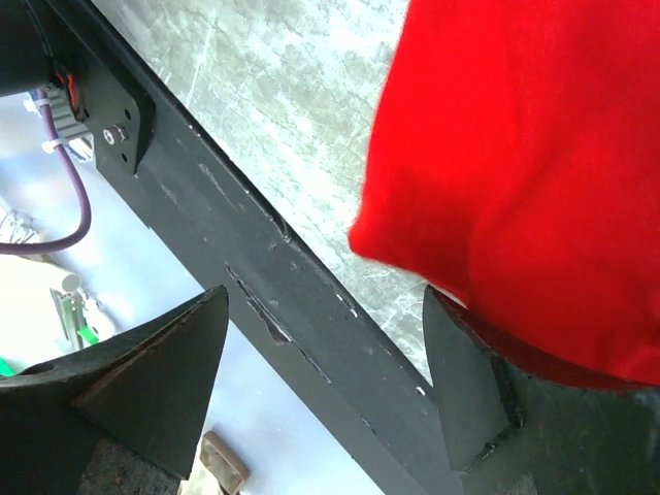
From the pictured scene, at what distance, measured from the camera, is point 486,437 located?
82mm

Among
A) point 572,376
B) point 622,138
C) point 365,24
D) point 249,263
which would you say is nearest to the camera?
point 572,376

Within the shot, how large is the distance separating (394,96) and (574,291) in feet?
0.271

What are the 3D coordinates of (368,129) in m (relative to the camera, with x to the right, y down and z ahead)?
(0.011, -0.043, 0.149)

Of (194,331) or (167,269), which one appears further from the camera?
(167,269)

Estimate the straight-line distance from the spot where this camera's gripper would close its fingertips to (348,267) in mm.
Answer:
49

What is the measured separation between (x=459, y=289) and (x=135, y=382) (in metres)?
0.110

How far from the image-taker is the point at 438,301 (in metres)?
0.125

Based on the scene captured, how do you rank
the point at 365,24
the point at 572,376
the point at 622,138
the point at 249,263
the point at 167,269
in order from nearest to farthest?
1. the point at 572,376
2. the point at 622,138
3. the point at 365,24
4. the point at 249,263
5. the point at 167,269

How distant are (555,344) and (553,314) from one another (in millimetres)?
11

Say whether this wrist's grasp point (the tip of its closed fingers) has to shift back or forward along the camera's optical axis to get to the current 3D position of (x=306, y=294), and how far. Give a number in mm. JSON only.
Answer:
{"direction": "forward", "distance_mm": 77}

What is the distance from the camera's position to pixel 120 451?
7.6 centimetres

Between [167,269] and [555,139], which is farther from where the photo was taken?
[167,269]

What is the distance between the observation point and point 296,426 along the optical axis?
0.332 m

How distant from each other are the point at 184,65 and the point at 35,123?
0.268 m

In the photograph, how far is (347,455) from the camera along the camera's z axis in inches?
11.73

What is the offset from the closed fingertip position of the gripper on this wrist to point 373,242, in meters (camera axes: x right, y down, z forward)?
(0.020, -0.020, 0.015)

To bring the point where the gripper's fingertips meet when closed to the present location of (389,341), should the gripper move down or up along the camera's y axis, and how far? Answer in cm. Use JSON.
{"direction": "down", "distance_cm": 3.0}

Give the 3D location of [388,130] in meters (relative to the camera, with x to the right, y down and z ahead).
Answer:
(0.017, -0.039, 0.138)

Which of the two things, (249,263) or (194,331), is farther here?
(249,263)

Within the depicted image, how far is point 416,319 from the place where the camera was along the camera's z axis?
18.5cm

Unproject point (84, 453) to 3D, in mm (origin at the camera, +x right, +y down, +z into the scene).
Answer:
(-42, 35, 67)

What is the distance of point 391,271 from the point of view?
0.589 feet

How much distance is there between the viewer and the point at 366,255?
0.172 m

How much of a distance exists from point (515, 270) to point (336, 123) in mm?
84

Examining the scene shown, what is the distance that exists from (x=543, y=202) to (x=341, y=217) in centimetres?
8.7

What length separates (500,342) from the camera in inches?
3.62
